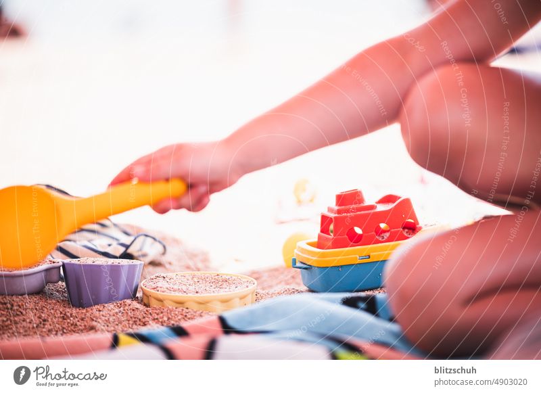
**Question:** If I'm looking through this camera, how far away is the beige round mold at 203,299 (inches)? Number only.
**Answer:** 33.2

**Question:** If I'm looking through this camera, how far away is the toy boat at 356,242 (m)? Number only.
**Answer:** 0.859

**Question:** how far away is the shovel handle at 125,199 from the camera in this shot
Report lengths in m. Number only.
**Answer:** 0.881

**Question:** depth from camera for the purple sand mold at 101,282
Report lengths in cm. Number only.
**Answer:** 84.8

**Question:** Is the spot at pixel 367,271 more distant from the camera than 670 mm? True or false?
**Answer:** True

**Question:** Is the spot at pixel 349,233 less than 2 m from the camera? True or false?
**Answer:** True

